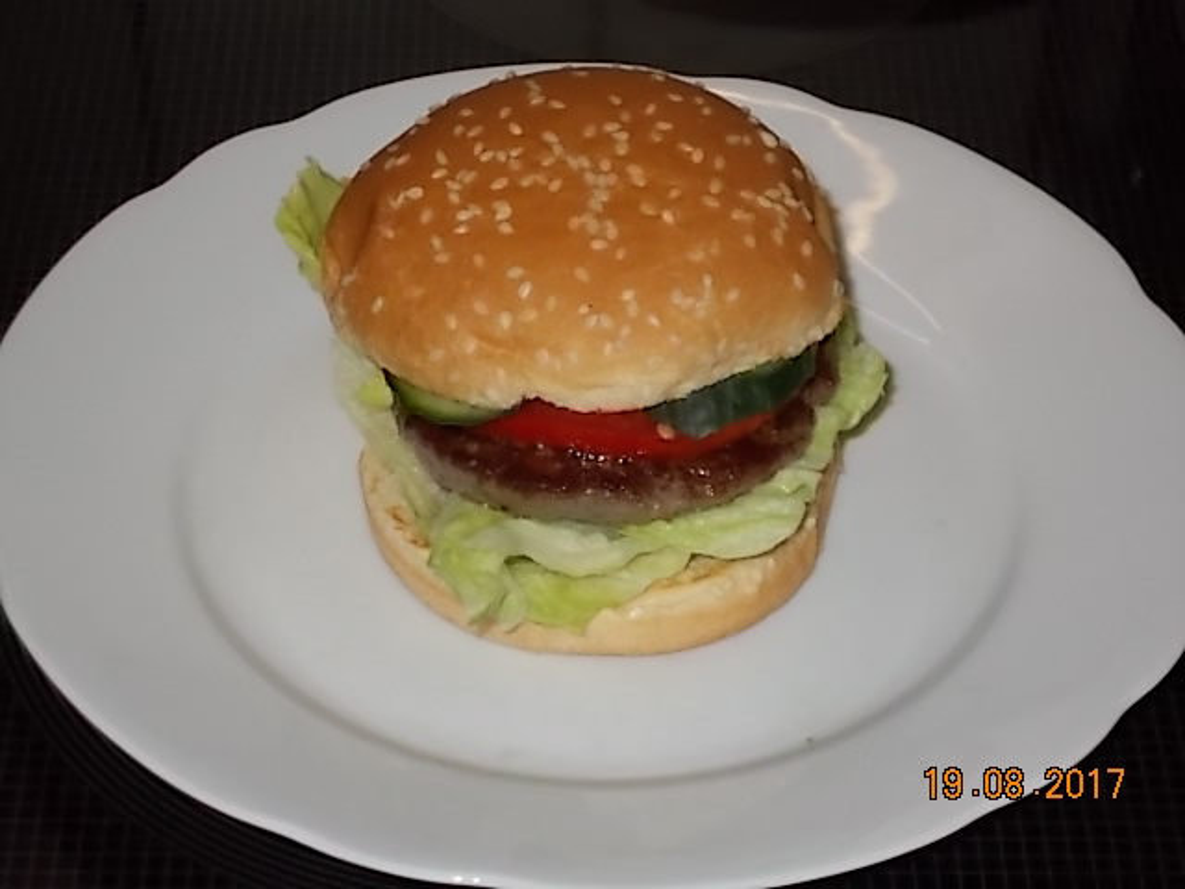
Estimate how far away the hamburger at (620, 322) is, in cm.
70.6
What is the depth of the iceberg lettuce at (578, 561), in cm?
71.6
